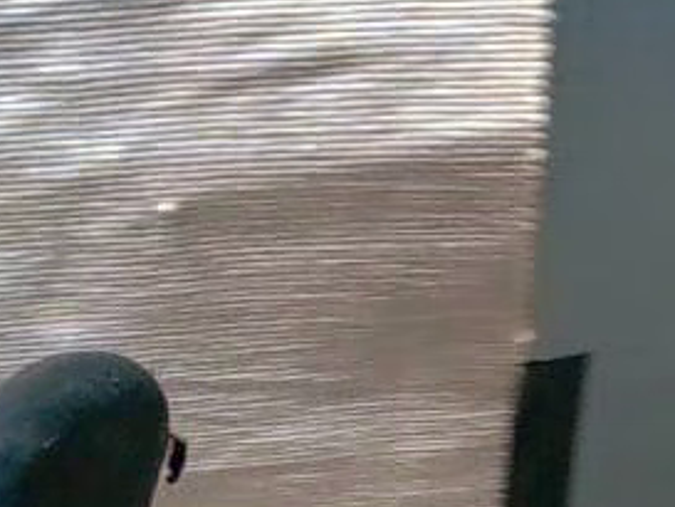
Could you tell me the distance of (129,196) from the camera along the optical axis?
0.199m

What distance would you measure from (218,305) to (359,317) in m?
0.029

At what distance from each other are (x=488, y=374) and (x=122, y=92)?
0.305ft

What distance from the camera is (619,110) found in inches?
7.49

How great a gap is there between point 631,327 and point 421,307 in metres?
0.045

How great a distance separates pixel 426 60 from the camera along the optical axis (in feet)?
0.612

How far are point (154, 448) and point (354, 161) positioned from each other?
4.06 inches

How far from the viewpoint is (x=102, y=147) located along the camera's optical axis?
19.6cm

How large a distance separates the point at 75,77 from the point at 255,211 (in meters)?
0.041

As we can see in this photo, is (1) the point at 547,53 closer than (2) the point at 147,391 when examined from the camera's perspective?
No

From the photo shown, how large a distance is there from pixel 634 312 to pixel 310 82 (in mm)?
81

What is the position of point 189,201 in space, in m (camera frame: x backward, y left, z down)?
(-0.199, 0.029, -0.010)

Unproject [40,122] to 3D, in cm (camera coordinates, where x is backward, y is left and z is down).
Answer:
(-19.5, 5.6, -2.4)

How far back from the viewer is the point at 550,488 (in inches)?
8.77

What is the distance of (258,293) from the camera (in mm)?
206

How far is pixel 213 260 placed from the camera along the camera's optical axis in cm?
20.3

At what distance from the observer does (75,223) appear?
20.2cm

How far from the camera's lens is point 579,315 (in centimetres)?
20.6

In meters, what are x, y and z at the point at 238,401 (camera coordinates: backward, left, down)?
(-0.216, 0.021, 0.032)

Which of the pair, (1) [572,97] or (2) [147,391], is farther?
(1) [572,97]
